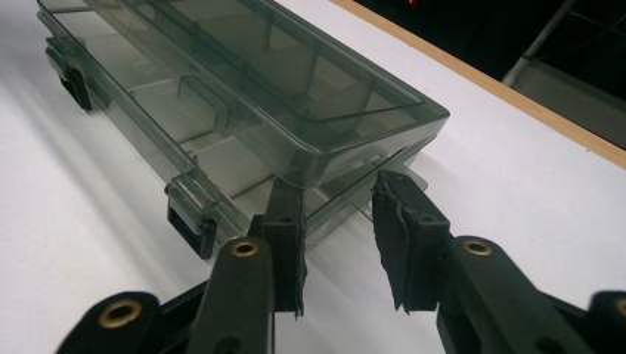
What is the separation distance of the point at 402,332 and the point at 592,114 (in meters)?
1.660

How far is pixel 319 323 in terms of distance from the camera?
13.2 centimetres

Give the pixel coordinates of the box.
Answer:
(244, 89)

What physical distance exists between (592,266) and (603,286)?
1.3 centimetres

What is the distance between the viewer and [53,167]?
0.153 m

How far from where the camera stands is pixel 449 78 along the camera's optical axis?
32.5 centimetres

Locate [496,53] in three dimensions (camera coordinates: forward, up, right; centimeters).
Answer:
(146.2, 56.6, 84.5)

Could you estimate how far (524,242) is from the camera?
0.625 ft

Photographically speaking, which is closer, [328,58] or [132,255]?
[132,255]

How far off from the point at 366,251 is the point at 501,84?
0.353 metres

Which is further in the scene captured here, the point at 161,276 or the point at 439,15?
the point at 439,15

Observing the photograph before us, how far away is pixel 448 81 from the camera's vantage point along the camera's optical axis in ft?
1.053

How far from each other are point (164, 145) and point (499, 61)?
1708mm

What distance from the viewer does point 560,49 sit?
1.314 m

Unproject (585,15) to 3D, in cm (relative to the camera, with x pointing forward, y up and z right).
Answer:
(121.3, 61.4, 103.6)

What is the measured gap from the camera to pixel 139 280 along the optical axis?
127 millimetres

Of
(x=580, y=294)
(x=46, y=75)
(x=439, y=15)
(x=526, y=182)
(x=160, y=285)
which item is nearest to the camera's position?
(x=160, y=285)

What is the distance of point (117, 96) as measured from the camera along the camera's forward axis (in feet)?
0.435
